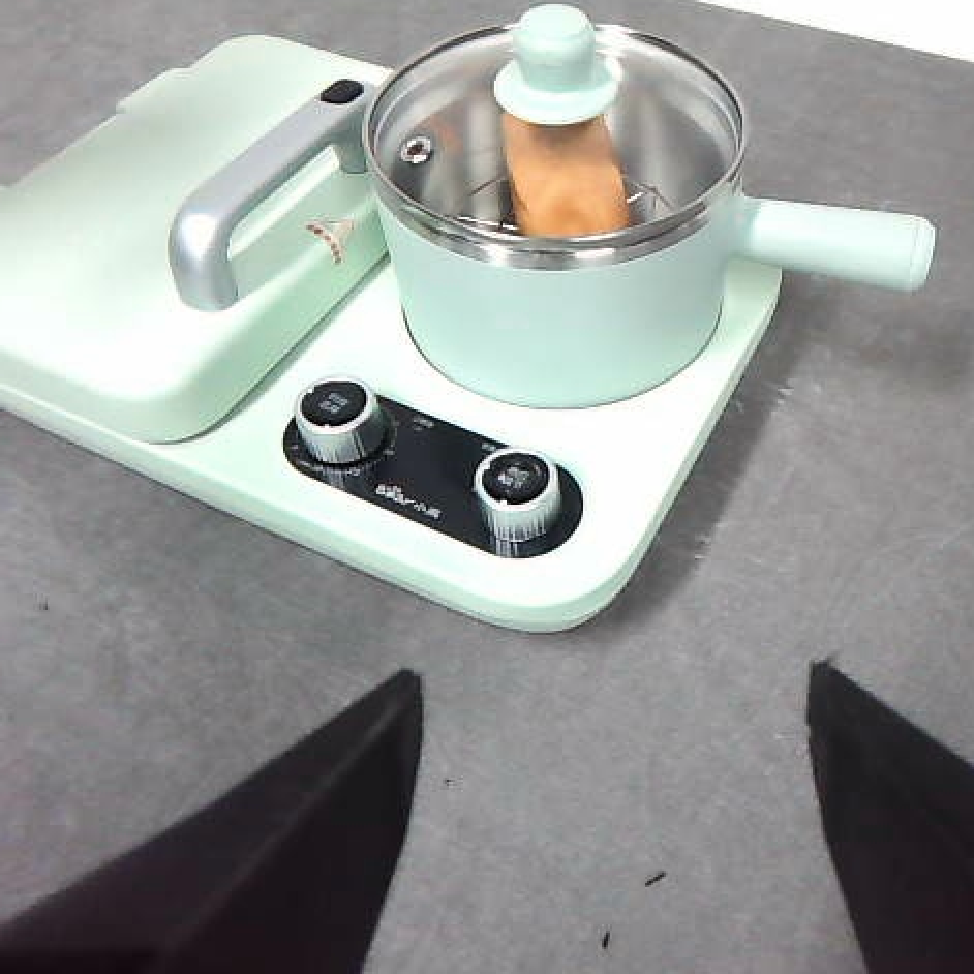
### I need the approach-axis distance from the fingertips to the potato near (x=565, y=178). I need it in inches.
11.7 inches

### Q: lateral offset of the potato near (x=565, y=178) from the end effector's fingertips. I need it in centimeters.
Left by 1.9 centimeters

